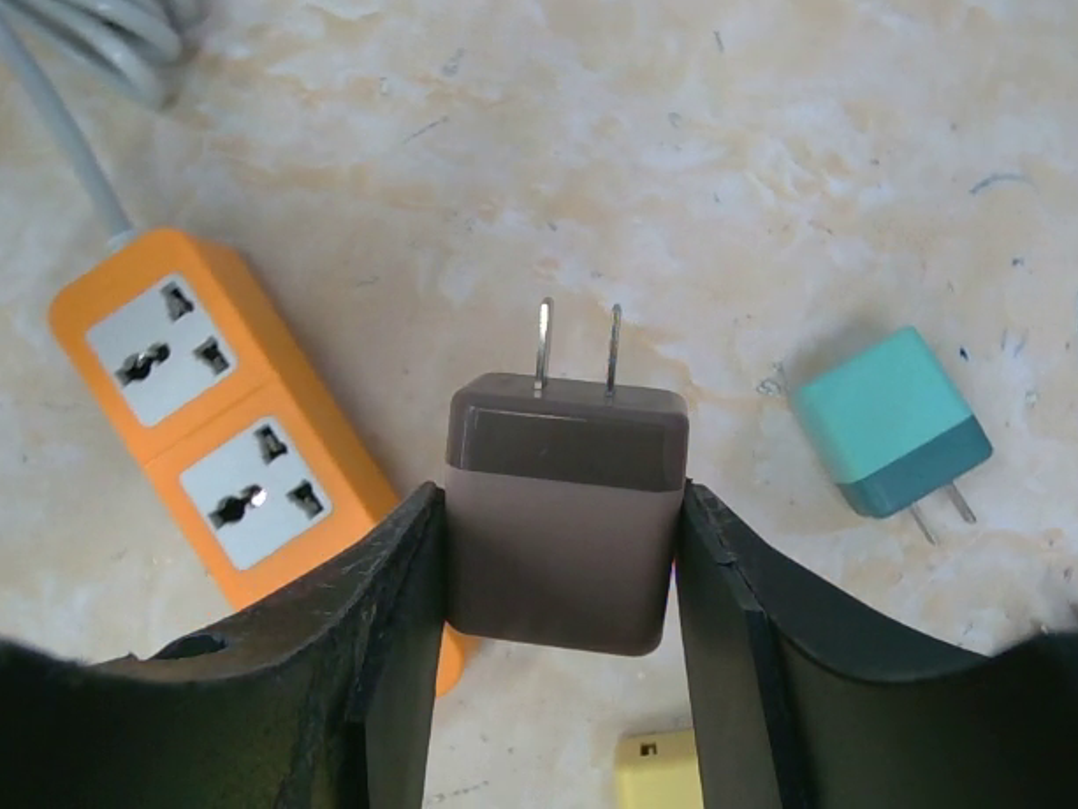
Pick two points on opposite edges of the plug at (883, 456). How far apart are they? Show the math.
Actual span: about 4.3 cm
Endpoints: (838, 484), (967, 406)
Span in the image = sqrt((967 - 838)^2 + (484 - 406)^2) = 151 px
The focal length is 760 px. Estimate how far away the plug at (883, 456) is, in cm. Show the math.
Depth = focal length * actual span / span in the image = 760 * 4.3 / 151 = 21.6 cm
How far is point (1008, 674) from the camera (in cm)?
4.0
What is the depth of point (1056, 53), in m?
0.251
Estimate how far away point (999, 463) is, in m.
0.242
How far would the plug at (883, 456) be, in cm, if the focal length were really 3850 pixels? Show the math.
Depth = focal length * actual span / span in the image = 3850 * 4.3 / 151 = 109.6 cm
